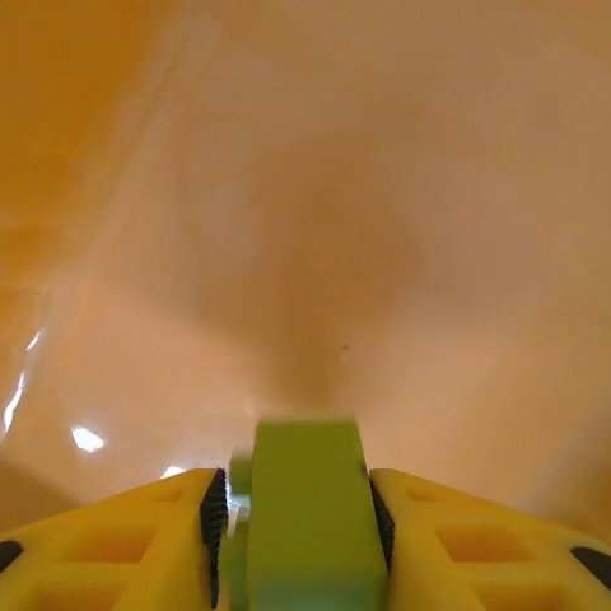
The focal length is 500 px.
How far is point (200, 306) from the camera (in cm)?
11.6
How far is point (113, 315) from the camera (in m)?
0.117
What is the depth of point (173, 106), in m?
0.103
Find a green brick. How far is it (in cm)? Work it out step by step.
Position in the image: (313, 541)
Opposite edges: (251, 516), (374, 516)
Size in pixels = 374 - 251 = 123 px
Physical size ≈ 1.9 cm
Depth = focal length * physical size / size in pixels = 500 * 1.9 / 123 = 7.7 cm
